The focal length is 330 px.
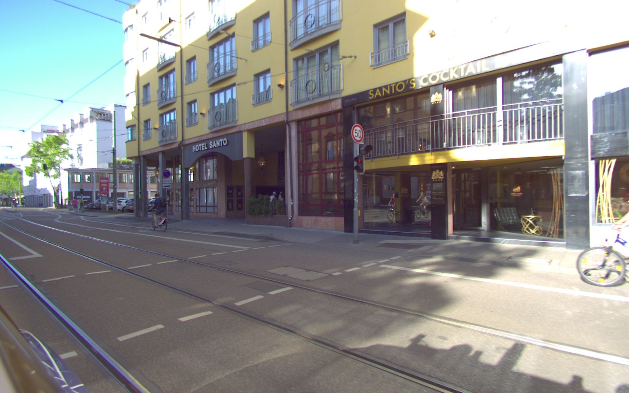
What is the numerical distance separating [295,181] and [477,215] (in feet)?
31.1

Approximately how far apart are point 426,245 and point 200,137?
51.3 ft

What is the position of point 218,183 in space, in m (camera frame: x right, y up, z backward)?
(-6.76, 0.82, -24.33)

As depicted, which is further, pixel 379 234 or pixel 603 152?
pixel 379 234

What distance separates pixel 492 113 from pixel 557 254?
4426 millimetres

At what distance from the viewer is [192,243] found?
11.4 metres

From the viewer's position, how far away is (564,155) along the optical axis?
348 inches

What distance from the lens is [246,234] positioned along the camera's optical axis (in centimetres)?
1338

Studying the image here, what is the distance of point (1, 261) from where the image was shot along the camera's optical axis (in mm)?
8353

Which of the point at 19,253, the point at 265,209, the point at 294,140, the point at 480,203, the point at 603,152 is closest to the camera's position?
the point at 603,152

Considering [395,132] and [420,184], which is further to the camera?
[420,184]

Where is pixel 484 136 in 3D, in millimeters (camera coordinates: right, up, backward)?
(5282, 1737, -9885)

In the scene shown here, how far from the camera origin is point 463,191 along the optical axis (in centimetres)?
1225

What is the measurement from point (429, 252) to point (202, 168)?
21.1 metres

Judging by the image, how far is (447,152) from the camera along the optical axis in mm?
9886

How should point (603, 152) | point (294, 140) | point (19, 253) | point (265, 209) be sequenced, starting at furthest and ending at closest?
point (265, 209) > point (294, 140) > point (19, 253) > point (603, 152)

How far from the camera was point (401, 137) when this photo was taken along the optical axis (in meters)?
11.6

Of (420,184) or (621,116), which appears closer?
(621,116)

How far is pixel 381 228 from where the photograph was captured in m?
12.8

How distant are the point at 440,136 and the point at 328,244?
15.8 ft

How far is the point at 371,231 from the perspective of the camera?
40.4 ft

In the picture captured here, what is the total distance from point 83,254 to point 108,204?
35.0 metres

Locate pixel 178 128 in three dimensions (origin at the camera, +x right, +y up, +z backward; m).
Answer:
(-8.90, 4.44, -22.24)
